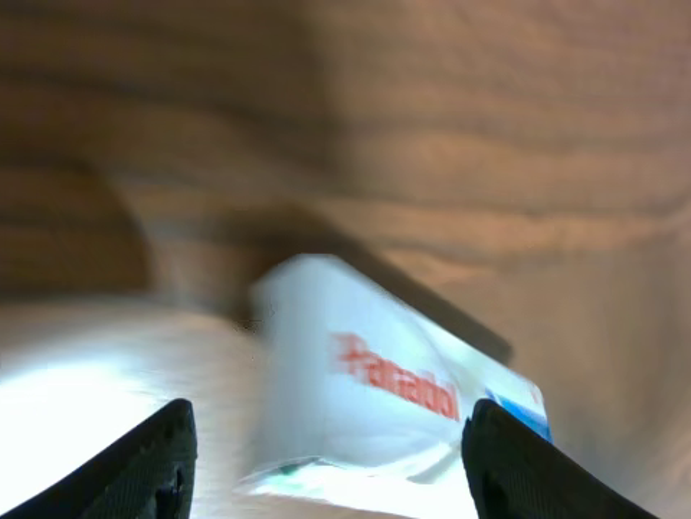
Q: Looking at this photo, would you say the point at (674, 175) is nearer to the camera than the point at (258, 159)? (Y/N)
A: N
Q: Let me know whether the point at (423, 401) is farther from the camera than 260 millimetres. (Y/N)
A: N
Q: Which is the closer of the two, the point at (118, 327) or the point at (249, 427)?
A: the point at (118, 327)
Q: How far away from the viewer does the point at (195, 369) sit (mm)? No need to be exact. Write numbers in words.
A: one hundred twenty-four millimetres
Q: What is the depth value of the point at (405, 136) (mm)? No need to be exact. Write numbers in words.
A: one hundred forty millimetres
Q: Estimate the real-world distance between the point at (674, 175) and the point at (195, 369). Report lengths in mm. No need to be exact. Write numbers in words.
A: two hundred thirty-six millimetres
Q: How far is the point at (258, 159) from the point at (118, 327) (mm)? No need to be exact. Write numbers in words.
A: fifty-four millimetres
